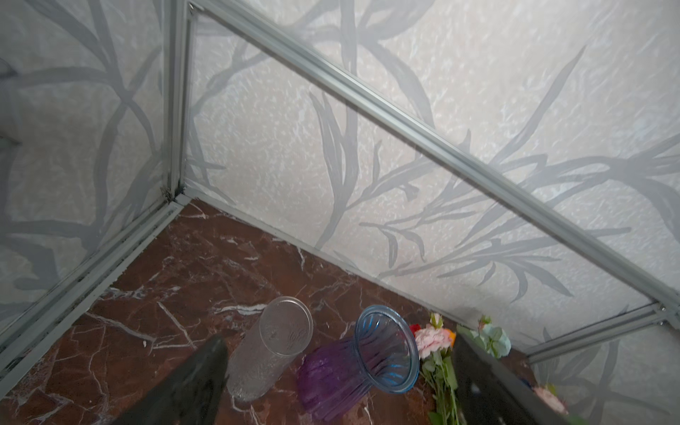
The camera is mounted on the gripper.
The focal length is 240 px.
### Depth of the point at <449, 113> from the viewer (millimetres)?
approx. 428 mm

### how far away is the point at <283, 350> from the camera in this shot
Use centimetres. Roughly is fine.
approx. 28 cm

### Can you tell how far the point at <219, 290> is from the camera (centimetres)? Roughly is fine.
approx. 47 cm

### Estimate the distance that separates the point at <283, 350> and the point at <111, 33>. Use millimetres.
approx. 438 mm

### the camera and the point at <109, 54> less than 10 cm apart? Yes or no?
no

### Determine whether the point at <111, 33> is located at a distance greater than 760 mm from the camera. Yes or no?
no

